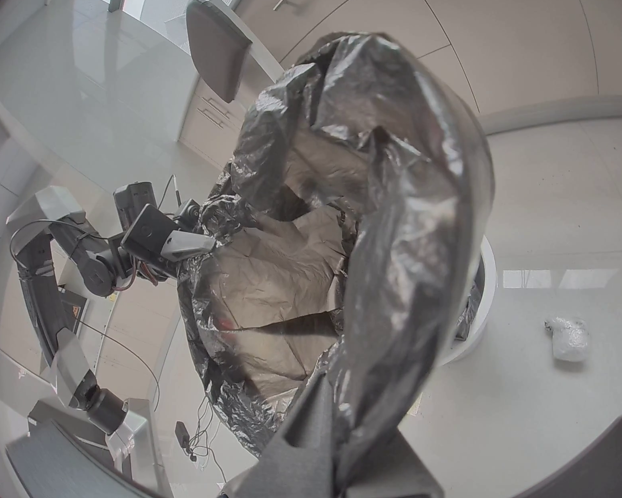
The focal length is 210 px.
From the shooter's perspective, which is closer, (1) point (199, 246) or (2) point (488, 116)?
(1) point (199, 246)

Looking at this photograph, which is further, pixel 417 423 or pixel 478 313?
pixel 417 423

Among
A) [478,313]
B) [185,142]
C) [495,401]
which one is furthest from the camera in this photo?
[185,142]

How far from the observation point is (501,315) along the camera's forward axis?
291mm

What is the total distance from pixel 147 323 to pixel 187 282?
104.57 inches

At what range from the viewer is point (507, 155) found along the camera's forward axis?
0.411m

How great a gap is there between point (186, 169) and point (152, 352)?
7.292 ft

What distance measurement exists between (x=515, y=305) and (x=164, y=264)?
555 mm

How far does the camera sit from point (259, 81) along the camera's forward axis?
0.601 meters

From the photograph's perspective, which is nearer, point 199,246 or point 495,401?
point 199,246

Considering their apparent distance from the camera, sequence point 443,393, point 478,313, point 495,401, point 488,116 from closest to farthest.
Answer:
1. point 478,313
2. point 495,401
3. point 443,393
4. point 488,116

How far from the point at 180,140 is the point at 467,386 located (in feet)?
5.118

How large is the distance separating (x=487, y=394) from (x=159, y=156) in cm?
156.4

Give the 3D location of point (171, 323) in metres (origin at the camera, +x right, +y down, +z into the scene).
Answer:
(-1.689, 0.865, 2.164)

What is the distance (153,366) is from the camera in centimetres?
195.8

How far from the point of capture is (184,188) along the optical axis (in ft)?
3.483

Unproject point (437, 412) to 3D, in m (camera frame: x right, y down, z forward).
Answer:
(0.237, 0.316, 0.284)

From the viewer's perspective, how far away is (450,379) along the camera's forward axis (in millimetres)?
304

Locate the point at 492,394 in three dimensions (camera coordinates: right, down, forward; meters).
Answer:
(0.317, 0.259, 0.232)

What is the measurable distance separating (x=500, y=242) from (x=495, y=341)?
219 millimetres

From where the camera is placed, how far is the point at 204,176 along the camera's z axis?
1132mm

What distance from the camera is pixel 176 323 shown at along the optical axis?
2203 mm

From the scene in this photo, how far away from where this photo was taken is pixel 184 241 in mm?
176
